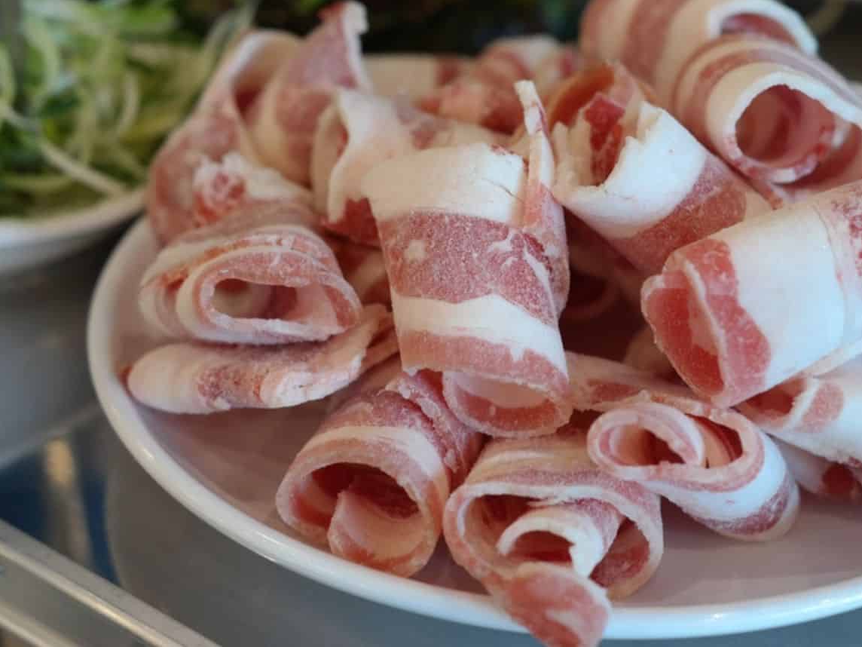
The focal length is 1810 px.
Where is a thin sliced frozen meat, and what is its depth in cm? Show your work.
Pixel: (478, 277)
Endpoints: (449, 147), (517, 433)
Size in pixels = sqrt((517 - 449)^2 + (433 - 147)^2) = 294 px
Actual size ≈ 5.8 cm
Depth = focal length * actual size / size in pixels = 1810 * 5.8 / 294 = 35.7 cm
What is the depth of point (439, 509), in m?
0.346
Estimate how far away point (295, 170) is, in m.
0.433
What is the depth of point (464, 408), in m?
0.358
